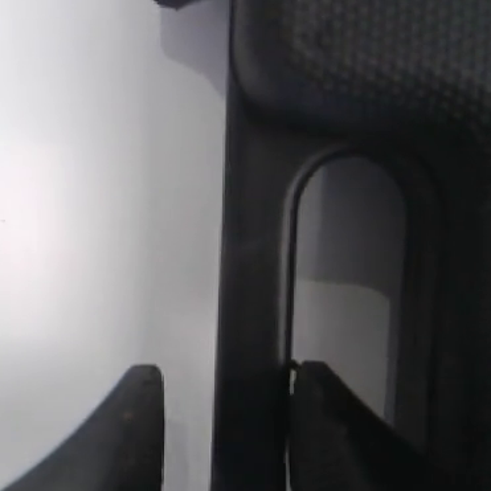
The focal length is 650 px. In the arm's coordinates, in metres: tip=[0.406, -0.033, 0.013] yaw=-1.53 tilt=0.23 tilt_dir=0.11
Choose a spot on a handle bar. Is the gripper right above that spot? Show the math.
Handle bar: at (249, 241)
Spot straight below the gripper: (228, 436)
Offset right in the picture: about 0.003 m
Offset up in the picture: about 0.036 m
Picture right, in the arm's axes = (cos(yaw), sin(yaw)) = (cos(-1.53), sin(-1.53)) = (0.041, -0.999)
Picture up, in the arm's axes = (-sin(yaw), cos(yaw)) = (0.999, 0.041)
Move = offset right * picture right + offset up * picture up = 0.003 * (0.041, -0.999) + 0.036 * (0.999, 0.041) = (0.036, -0.002) m
New position = tip + move = (0.406, -0.033) + (0.036, -0.002) = (0.442, -0.035) m
Length of the move = sqrt(0.036^2 + (-0.002)^2) = 0.036 m
Lined up (within 0.02 m)? 0.036 >= 0.02, so no
